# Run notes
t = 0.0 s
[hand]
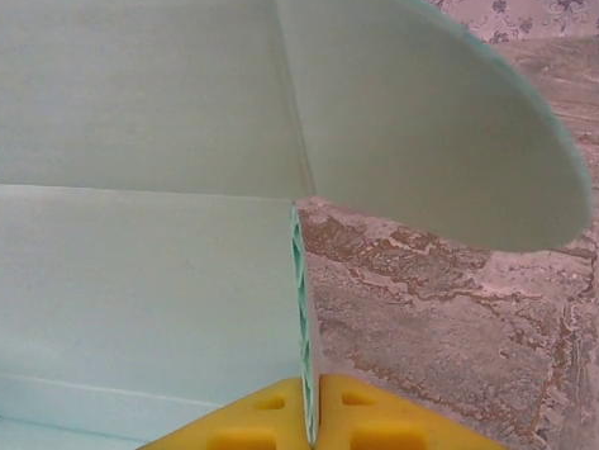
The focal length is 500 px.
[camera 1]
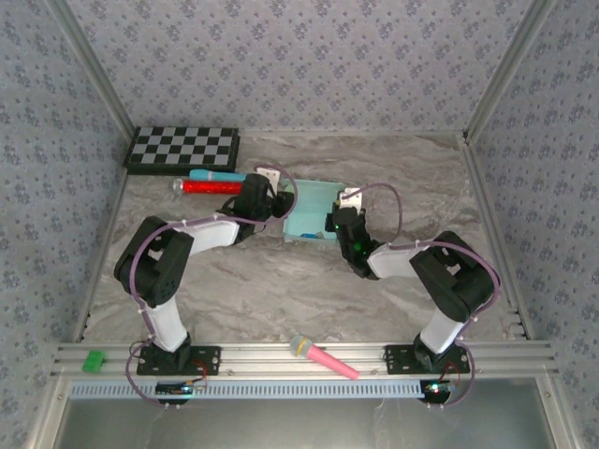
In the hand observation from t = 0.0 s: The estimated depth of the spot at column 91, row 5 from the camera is 2.0 inches.
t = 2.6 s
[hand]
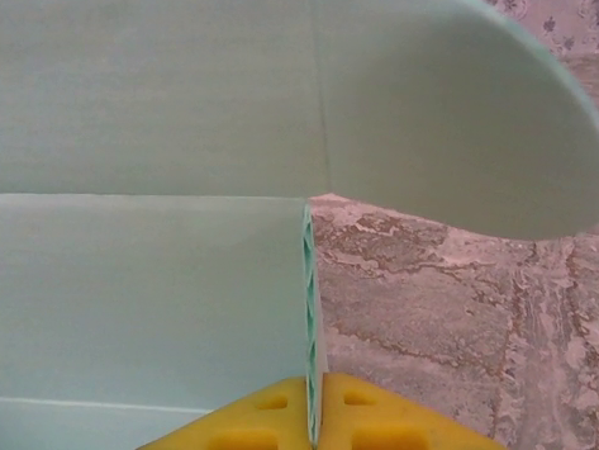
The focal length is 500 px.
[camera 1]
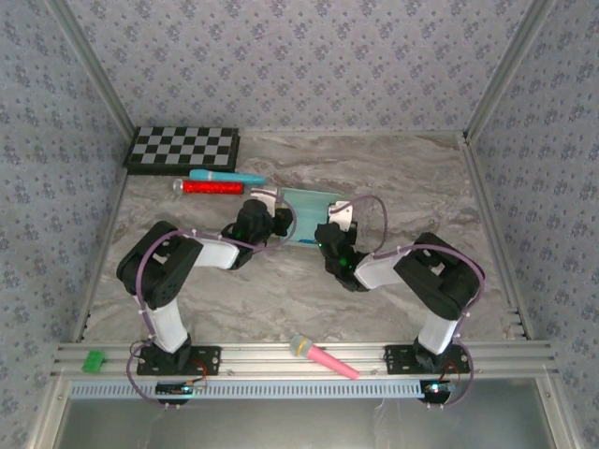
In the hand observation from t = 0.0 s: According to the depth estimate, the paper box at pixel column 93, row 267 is 4.0 inches from the camera.
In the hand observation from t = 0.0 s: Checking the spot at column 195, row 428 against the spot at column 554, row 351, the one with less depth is the spot at column 195, row 428.
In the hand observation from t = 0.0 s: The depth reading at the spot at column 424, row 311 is 8.9 inches.
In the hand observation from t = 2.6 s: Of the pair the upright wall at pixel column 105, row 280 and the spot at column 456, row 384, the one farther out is the spot at column 456, row 384.
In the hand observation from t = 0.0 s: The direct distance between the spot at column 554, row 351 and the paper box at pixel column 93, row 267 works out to 7.3 inches.
